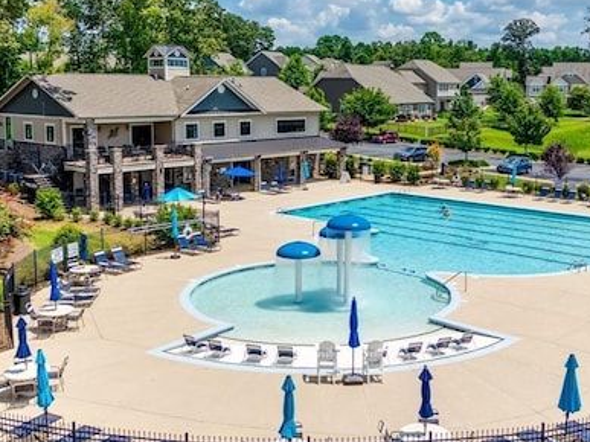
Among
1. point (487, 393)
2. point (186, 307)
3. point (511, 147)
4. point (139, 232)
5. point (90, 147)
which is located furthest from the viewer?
point (511, 147)

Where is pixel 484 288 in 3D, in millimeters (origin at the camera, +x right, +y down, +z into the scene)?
(6594, 2358, 24710)

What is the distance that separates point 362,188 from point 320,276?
21.8 m

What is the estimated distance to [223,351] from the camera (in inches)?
753

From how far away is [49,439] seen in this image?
14.0 metres

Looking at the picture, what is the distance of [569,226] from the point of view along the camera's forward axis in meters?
36.7

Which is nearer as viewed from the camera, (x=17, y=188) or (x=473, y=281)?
(x=473, y=281)

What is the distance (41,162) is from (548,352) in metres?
31.8

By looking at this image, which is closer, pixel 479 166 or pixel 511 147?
pixel 479 166

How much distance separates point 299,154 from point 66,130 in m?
15.8

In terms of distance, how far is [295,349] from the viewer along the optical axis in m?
19.4

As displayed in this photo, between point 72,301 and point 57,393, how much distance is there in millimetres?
6321

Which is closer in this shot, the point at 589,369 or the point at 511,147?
the point at 589,369

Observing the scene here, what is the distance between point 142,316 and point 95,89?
2426 cm

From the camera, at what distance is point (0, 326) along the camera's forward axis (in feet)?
68.4

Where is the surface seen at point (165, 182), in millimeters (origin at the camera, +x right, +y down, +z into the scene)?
(-7900, -2418, 44242)

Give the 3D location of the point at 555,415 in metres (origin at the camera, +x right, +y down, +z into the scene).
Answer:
(5.51, 4.10, 15.03)

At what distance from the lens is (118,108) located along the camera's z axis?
41.8 m

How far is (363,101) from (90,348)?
187ft

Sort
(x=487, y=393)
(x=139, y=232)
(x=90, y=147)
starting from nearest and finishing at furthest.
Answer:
(x=487, y=393) < (x=139, y=232) < (x=90, y=147)

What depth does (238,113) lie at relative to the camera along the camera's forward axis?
47.1 meters

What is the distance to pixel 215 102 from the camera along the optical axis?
45819mm

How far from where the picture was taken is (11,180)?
40.7m
